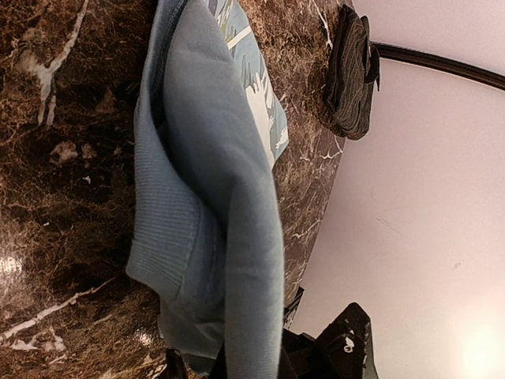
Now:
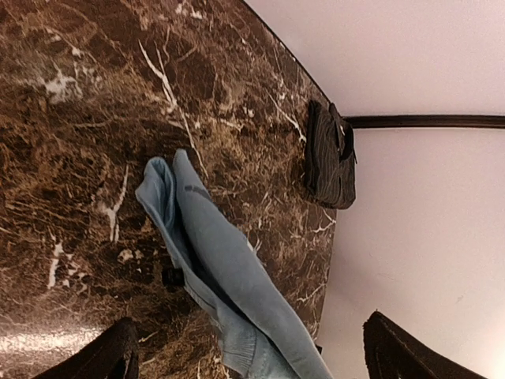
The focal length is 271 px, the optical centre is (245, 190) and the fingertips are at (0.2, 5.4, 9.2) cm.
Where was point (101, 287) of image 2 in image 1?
[20, 207]
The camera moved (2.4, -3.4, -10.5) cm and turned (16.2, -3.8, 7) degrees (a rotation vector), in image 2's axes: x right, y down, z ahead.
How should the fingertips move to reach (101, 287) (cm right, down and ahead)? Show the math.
Match in image 1: (20, 207)
Lens distortion: too large to triangulate
Estimated depth ≈ 20.9 cm
Right of the camera ≈ -12.9 cm
Down from the camera ≈ 8.7 cm
From the fingertips = (right, down, depth) - fingertips = (-12.9, 8.7, 20.9) - (0.2, 5.4, 9.2) = (-13.1, 3.3, 11.7) cm
Between the fingers? no
